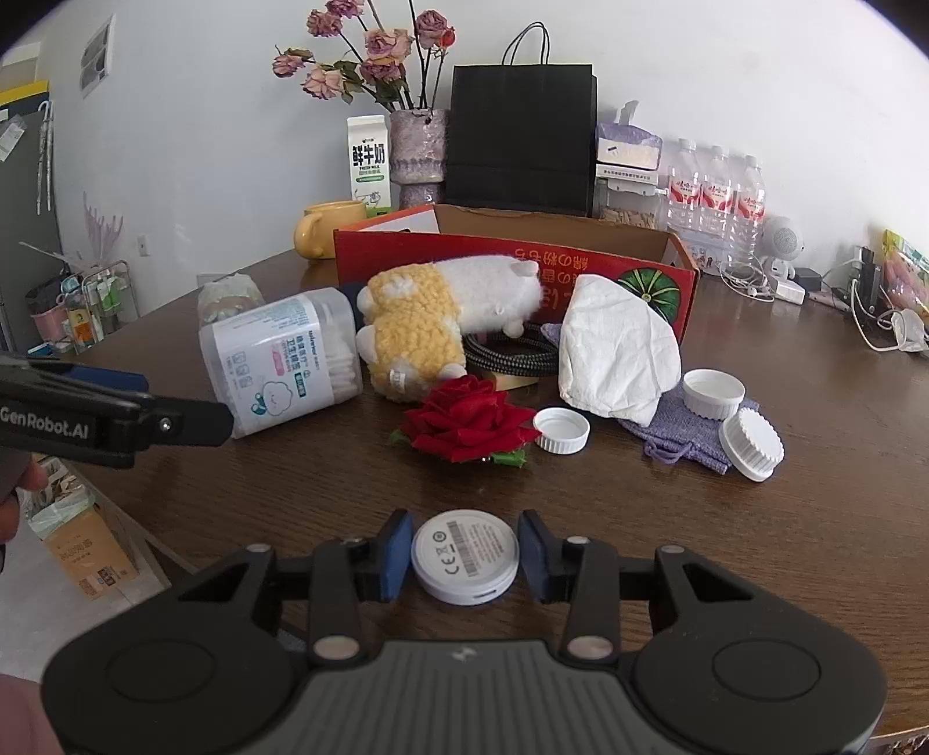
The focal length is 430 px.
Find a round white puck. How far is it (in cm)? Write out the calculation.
Location: (465, 555)
Endpoints: (465, 509), (465, 606)
Span in pixels = 606 - 509 = 97 px
True span: about 3.3 cm
Distance from the camera = focal length * true span / span in pixels = 430 * 3.3 / 97 = 14.6 cm
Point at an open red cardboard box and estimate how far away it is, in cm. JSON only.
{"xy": [602, 264], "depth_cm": 30.6}
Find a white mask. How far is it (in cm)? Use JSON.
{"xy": [616, 355], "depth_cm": 24.2}
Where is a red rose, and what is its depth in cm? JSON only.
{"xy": [471, 419], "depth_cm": 18.9}
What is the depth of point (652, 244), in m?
0.472
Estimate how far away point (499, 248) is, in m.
0.328
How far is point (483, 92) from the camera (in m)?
0.587
